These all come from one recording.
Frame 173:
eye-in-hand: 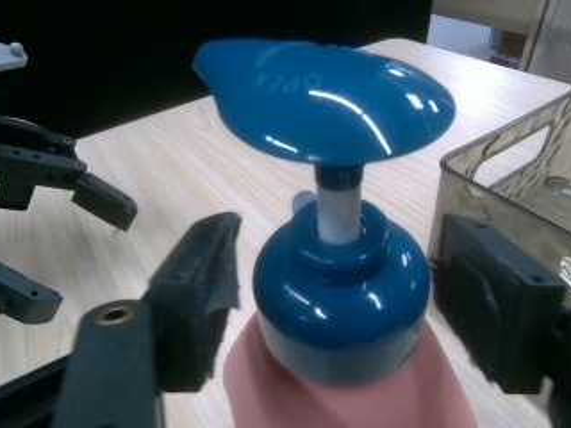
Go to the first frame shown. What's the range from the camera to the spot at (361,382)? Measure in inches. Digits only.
3.2
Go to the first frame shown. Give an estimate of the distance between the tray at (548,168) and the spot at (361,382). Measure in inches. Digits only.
11.1
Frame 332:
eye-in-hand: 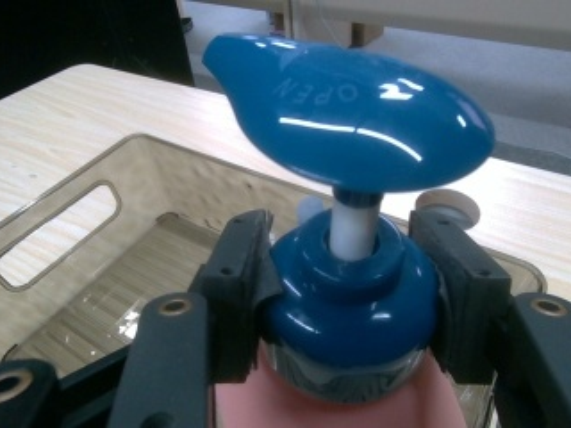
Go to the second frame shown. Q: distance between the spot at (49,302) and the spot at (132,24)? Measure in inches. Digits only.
49.8
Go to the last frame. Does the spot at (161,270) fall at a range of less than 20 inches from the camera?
yes
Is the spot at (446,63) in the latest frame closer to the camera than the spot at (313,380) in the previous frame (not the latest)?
no
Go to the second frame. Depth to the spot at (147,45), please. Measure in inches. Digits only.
52.5
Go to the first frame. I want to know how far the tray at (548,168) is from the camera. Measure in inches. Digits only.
11.2
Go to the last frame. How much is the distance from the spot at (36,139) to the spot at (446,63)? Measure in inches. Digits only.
79.4
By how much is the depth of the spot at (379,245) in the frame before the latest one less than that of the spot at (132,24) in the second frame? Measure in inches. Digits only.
47.2
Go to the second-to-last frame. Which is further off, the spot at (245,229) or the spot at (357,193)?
spot at (245,229)
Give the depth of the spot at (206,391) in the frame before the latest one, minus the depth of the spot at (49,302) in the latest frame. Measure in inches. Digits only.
-2.4
